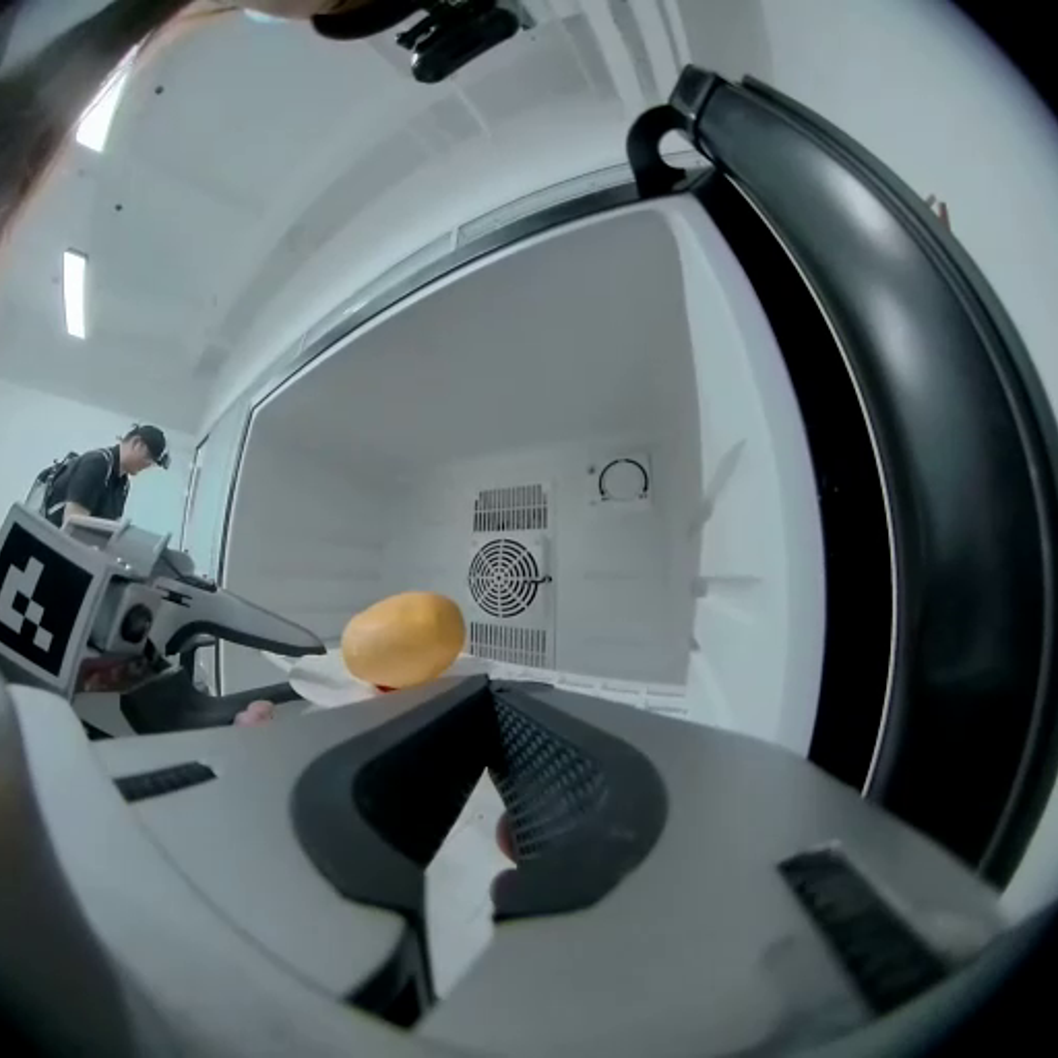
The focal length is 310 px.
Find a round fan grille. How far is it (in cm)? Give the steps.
Location: (505, 571)
Opposite edges: (487, 612), (521, 544)
Apparent span = sqrt((521 - 487)**2 + (612 - 544)**2) = 76 px
Real span ~ 8.1 cm
Depth = focal length * real span / apparent span = 310 * 8.1 / 76 = 33.0 cm
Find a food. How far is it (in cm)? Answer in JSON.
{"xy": [408, 637], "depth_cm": 17.7}
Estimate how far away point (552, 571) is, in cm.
29.3
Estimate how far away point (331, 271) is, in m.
1.476
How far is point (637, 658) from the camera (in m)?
0.240
